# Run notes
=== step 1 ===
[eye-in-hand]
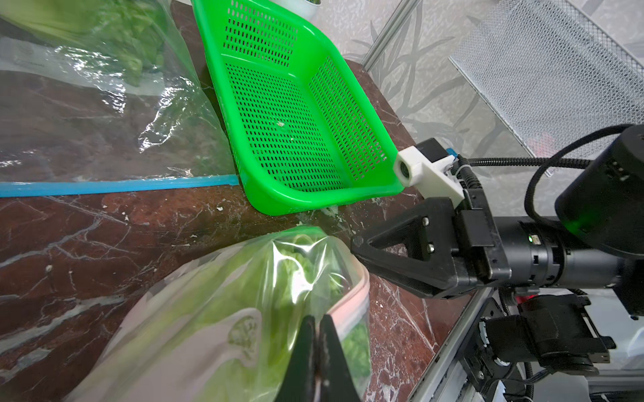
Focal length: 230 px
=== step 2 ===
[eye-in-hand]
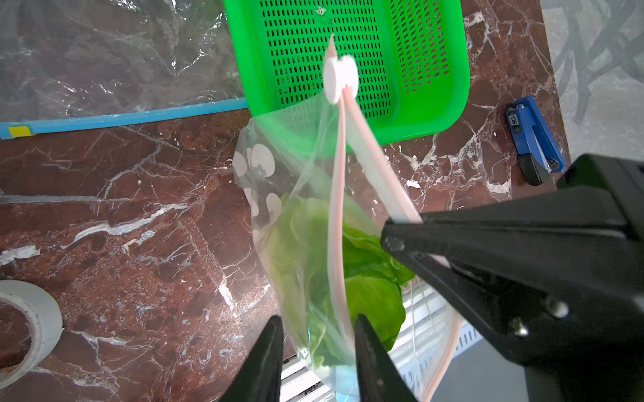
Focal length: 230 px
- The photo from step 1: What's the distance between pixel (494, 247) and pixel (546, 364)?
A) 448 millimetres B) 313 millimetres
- B) 313 millimetres
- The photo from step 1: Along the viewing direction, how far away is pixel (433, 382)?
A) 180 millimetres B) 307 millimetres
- B) 307 millimetres
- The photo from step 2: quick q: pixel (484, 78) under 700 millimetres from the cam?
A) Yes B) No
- A) Yes
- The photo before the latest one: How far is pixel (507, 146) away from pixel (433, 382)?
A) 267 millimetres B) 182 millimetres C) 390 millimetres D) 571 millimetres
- D) 571 millimetres
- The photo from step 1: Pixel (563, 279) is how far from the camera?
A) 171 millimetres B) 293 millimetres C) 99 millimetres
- A) 171 millimetres
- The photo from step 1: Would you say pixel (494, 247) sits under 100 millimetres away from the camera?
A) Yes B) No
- B) No
